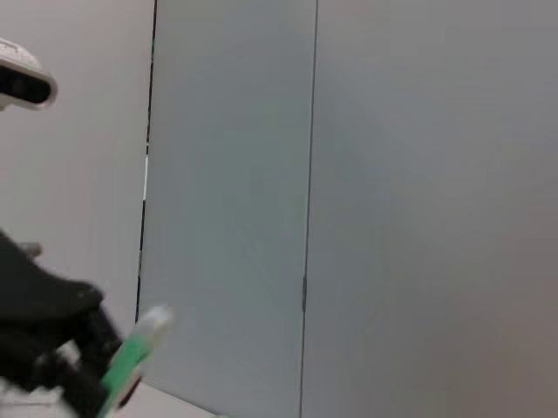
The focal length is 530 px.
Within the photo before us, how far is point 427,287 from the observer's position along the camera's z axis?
547mm

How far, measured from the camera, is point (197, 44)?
906 mm

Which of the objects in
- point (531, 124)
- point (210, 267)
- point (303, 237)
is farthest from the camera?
point (210, 267)

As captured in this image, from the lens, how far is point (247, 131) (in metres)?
0.786

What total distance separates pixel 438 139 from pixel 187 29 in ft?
1.850

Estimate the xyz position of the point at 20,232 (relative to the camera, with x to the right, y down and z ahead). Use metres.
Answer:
(-0.423, 0.037, 0.852)

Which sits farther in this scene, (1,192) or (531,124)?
(1,192)

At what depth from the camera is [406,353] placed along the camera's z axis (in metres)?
0.559

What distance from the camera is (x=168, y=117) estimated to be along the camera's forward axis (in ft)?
3.132

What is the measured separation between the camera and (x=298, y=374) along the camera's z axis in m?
0.671

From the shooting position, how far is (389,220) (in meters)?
0.588

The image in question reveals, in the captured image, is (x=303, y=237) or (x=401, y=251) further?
(x=303, y=237)

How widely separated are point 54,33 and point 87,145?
7.55 inches

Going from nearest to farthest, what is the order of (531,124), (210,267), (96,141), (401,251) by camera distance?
(531,124) → (401,251) → (210,267) → (96,141)

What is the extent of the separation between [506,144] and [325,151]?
0.751 feet

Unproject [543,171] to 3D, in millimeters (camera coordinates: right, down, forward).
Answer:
(230, -35, 474)

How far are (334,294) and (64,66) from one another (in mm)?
612

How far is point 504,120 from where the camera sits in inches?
19.79

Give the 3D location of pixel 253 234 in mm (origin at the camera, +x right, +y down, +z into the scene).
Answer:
(-46, 36, 757)

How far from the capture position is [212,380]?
79.7 cm

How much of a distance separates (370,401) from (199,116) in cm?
53.0

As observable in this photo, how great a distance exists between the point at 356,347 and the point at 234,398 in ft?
0.786

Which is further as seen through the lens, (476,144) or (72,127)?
(72,127)
